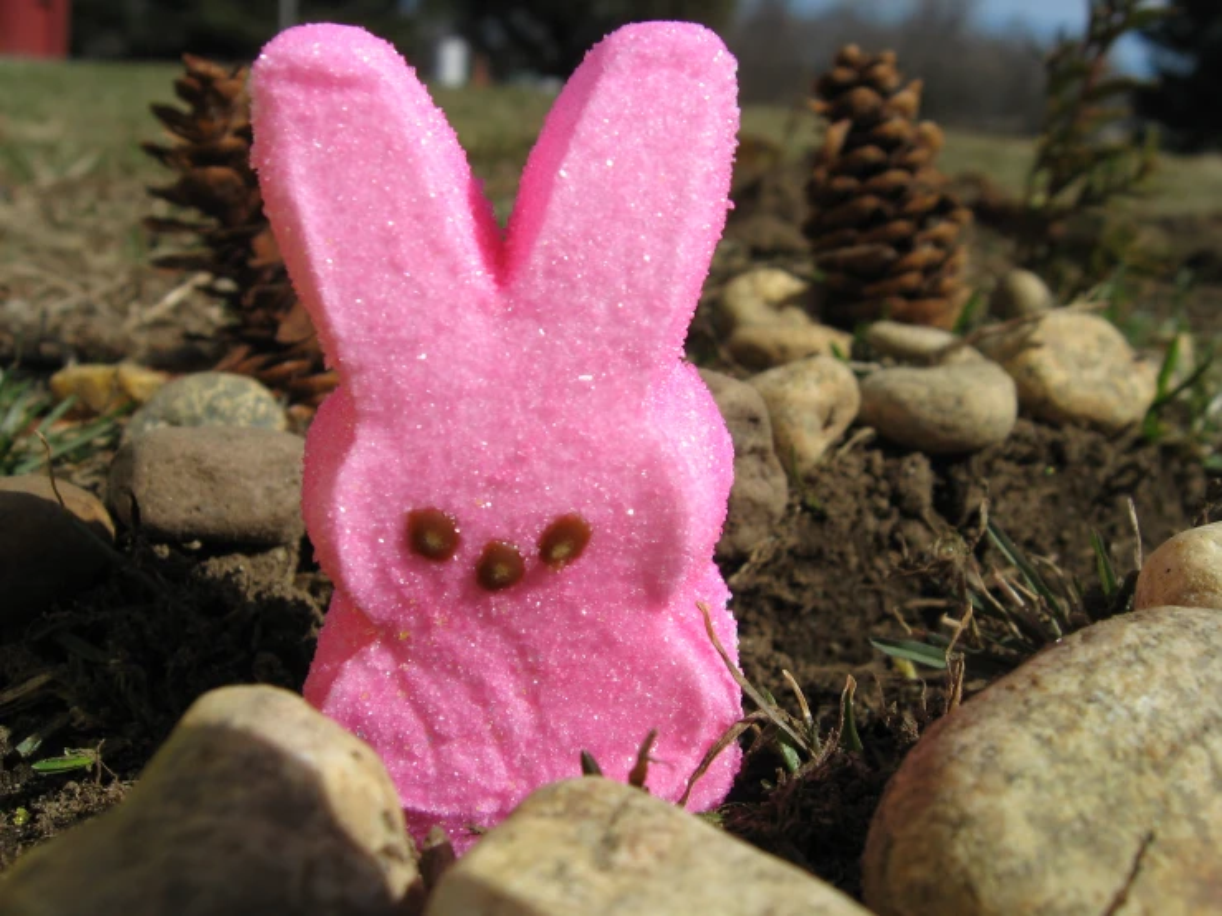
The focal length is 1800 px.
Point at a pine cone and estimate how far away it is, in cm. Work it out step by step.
Location: (233, 233)
Edge pixels: (184, 55), (300, 412)
Span in pixels = √((300 - 184)² + (412 - 55)²) = 375 px
Real span ≈ 4.6 cm
Distance = focal length × real span / span in pixels = 1800 × 4.6 / 375 = 22.1 cm
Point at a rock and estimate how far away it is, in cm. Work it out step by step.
Location: (210, 485)
Edge pixels: (109, 478), (300, 490)
Span in pixels = √((300 - 109)² + (490 - 478)²) = 191 px
Real span ≈ 2.0 cm
Distance = focal length × real span / span in pixels = 1800 × 2.0 / 191 = 18.8 cm
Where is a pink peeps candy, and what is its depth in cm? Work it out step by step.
Location: (511, 420)
Edge pixels: (386, 43), (538, 784)
Span in pixels = √((538 - 386)² + (784 - 43)²) = 756 px
Real span ≈ 6.4 cm
Distance = focal length × real span / span in pixels = 1800 × 6.4 / 756 = 15.2 cm
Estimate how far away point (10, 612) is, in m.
0.181
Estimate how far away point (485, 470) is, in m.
0.151
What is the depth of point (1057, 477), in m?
0.229
